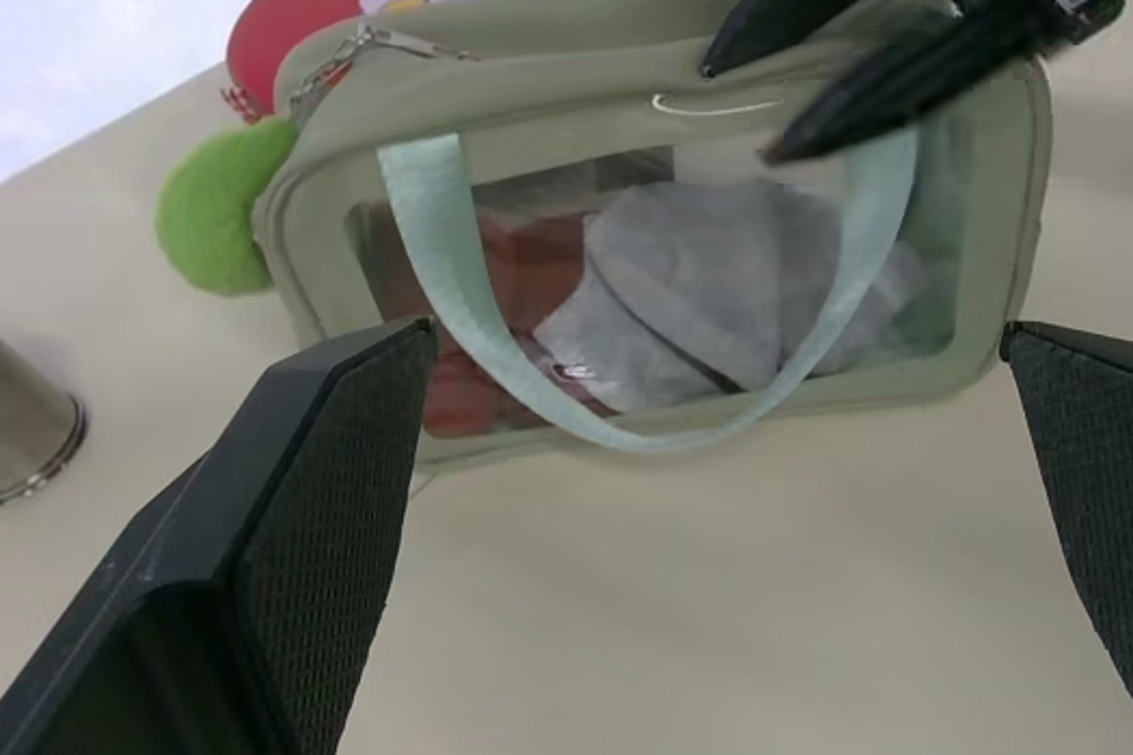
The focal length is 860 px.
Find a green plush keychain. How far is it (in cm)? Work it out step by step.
Pixel: (216, 206)
Opposite edges: (206, 289), (232, 129)
Span in the image = sqrt((232 - 206)**2 + (289 - 129)**2) = 162 px
Real span ~ 4.8 cm
Distance from the camera = focal length * real span / span in the image = 860 * 4.8 / 162 = 25.5 cm
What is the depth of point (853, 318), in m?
0.311
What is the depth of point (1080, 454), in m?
0.084
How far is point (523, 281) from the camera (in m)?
0.308
